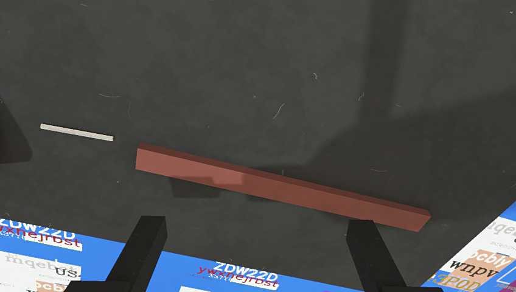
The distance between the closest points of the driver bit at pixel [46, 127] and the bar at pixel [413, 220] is 0.014 metres.
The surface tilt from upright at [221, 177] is 90°.
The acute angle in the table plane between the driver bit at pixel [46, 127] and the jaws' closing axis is 12°.
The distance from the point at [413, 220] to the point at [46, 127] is 0.226 metres.
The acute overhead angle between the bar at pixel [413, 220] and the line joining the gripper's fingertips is 16°.
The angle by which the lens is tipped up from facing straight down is 35°.
